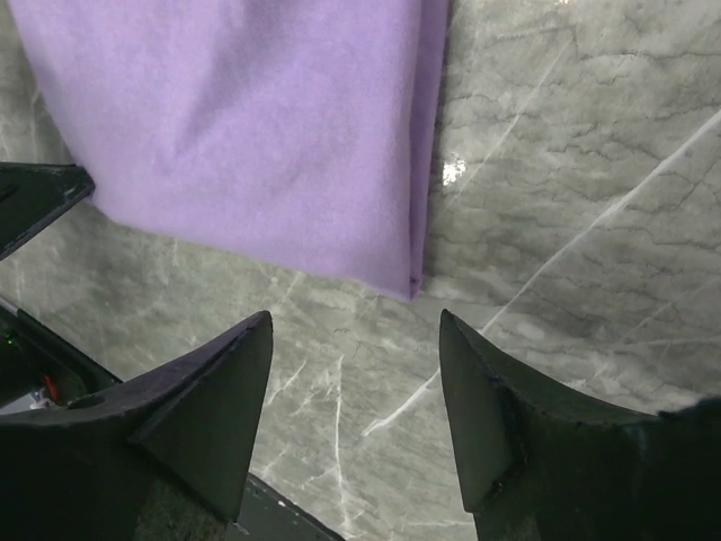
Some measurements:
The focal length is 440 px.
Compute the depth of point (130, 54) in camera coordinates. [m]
0.19 meters
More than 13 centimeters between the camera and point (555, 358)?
yes
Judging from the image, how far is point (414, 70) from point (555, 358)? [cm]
11 centimeters
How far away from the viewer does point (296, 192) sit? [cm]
17 centimeters
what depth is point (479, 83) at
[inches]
5 inches
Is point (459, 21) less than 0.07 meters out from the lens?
no
